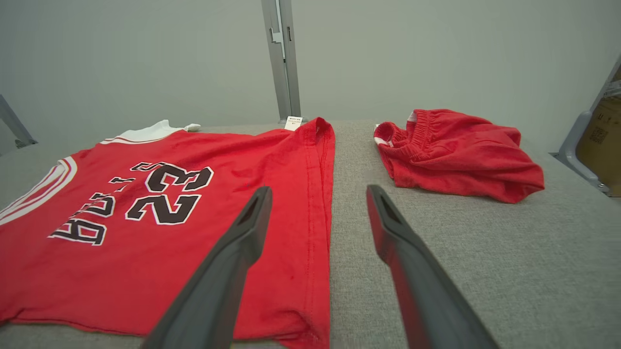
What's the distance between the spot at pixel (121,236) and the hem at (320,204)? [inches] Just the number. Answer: 7.7
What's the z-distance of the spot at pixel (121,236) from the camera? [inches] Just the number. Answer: 8.8
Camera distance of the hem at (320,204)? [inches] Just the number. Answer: 9.6
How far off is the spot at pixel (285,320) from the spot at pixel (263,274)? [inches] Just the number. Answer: 1.6
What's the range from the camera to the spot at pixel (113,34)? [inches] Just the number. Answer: 22.9
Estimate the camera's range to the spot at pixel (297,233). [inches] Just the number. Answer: 8.6
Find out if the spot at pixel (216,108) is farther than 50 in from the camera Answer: No
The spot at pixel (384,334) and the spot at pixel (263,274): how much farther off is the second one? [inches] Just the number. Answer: 1.2
